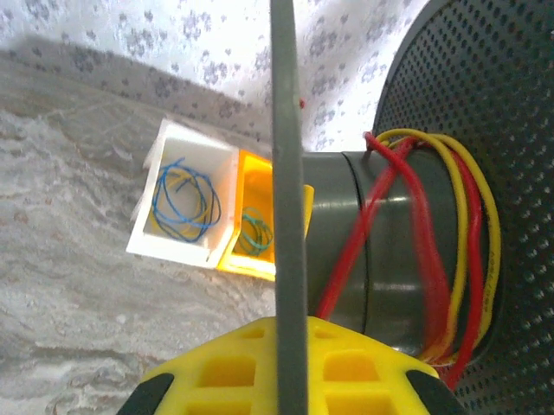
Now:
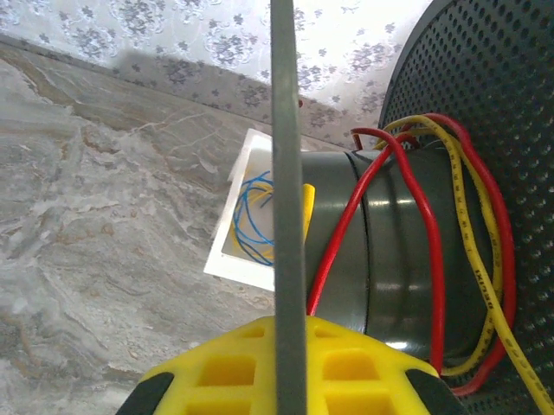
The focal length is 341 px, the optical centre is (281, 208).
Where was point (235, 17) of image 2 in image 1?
[146, 13]
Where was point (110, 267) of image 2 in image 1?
[28, 253]
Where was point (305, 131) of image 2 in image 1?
[214, 122]
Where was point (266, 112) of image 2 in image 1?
[176, 103]
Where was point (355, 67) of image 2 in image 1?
[257, 65]
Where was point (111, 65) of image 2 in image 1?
[7, 47]
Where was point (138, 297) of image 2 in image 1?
[60, 279]
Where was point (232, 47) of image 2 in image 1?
[143, 40]
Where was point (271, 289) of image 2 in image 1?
[192, 263]
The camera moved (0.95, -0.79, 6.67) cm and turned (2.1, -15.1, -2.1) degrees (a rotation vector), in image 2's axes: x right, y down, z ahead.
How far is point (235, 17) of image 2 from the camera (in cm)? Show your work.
Same point in image 1: (146, 13)
Lens distortion: small
Without the rotation = (146, 13) rotated by (-2.1, 15.1, 2.1) degrees = (250, 38)
Disparity in y = 38 − 17 = 21 px
Pixels from centre = 38 − 208 = -170 px
Depth = (focal length × move down − pixels from centre × move ahead) ÷ disparity = (341 × (-0.79) − (-170) × 6.67) ÷ 21 = (-269.39 − (-1133.9)) ÷ 21 = 864.51 ÷ 21 = 41.2 cm
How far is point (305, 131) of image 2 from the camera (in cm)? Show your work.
Same point in image 1: (214, 122)
Lens distortion: small
Without the rotation = (214, 122) rotated by (-2.1, 15.1, 2.1) degrees = (308, 136)
Disparity in y = 136 − 131 = 5 px, too small to triangulate
Depth ≈ 59.1 cm
